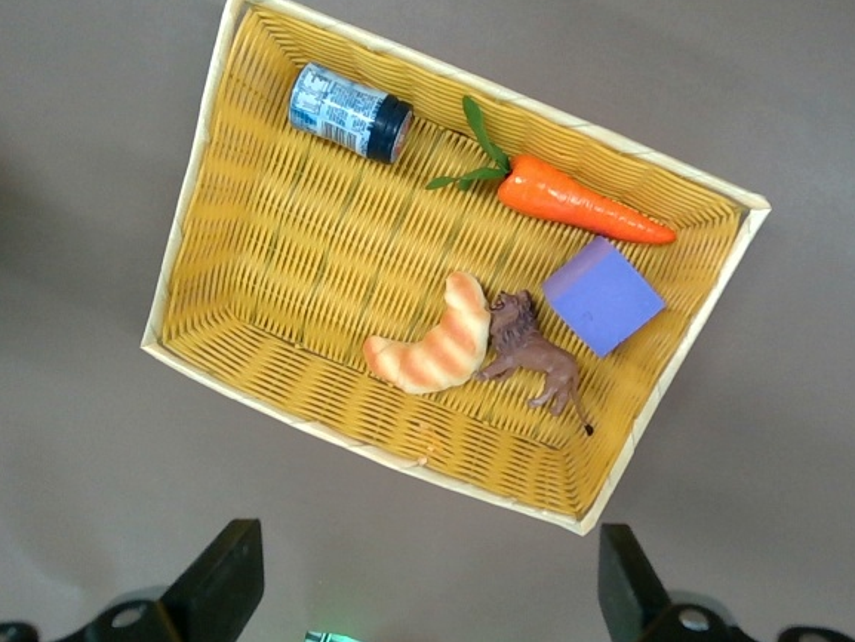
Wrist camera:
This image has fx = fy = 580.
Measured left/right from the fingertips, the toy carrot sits six centimetres right.
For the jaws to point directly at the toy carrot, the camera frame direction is up.
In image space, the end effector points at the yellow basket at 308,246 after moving up.
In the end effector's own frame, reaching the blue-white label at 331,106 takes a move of nine centimetres left, nineteen centimetres up and twenty-six centimetres forward.
